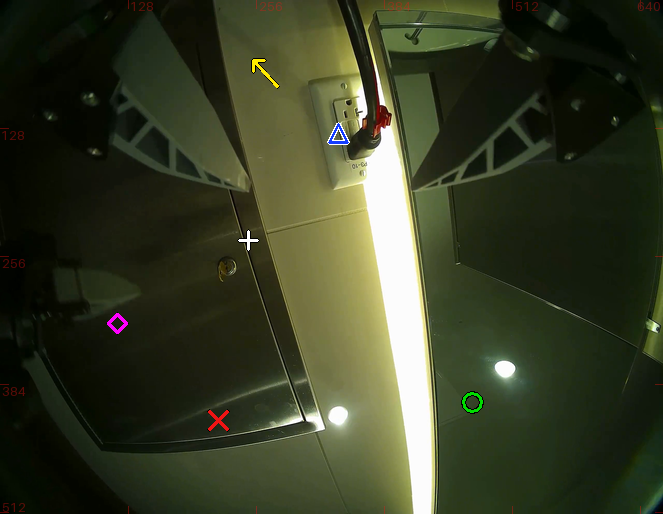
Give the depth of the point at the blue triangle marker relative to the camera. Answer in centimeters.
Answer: 26.5 cm.
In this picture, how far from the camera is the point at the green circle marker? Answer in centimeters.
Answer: 125.1 cm.
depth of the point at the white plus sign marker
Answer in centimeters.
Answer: 28.1 cm.
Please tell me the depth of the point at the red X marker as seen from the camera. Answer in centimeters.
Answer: 33.1 cm.
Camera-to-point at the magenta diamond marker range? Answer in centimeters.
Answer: 28.6 cm.
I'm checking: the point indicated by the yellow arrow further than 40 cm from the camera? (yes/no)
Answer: No.
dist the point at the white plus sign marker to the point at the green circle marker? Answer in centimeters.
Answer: 153.8 cm.
